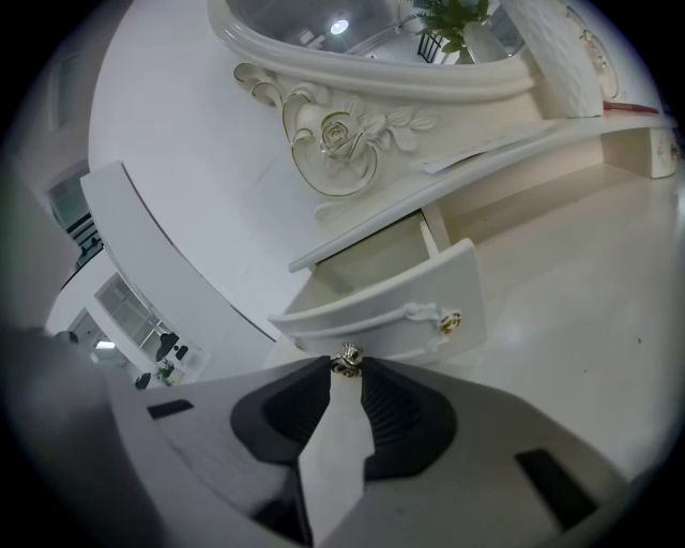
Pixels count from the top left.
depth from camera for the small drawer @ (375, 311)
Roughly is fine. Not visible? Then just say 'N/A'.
4 in.
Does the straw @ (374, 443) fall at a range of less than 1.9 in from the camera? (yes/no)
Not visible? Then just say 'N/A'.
N/A
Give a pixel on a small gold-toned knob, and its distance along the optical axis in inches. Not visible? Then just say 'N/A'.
(346, 362), 4 in
